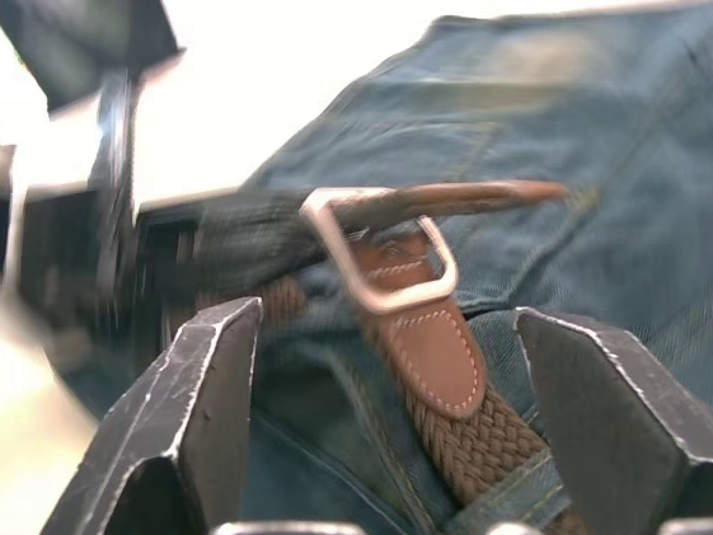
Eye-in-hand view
<question>Determine whether the point at (507,191) is positioned at a distance of less than 0.1 m from the camera.</question>
<answer>no</answer>
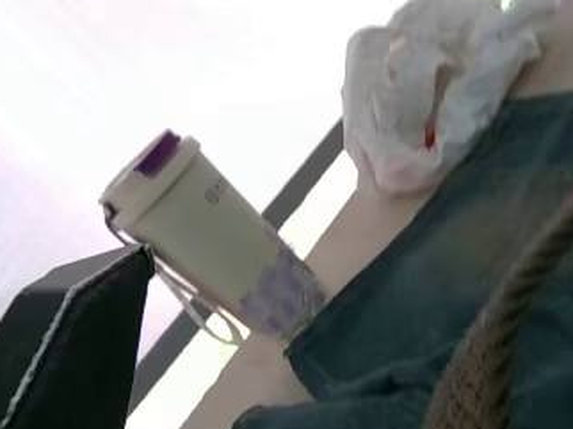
<question>Determine whether the point at (411,267) is positioned at a distance of less than 0.6 m from the camera.</question>
<answer>yes</answer>
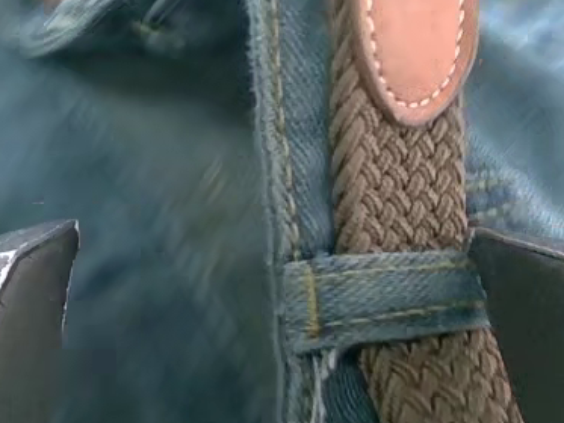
<question>Determine whether the point at (55,148) is positioned at a distance of less than 0.07 m from the camera.</question>
<answer>no</answer>
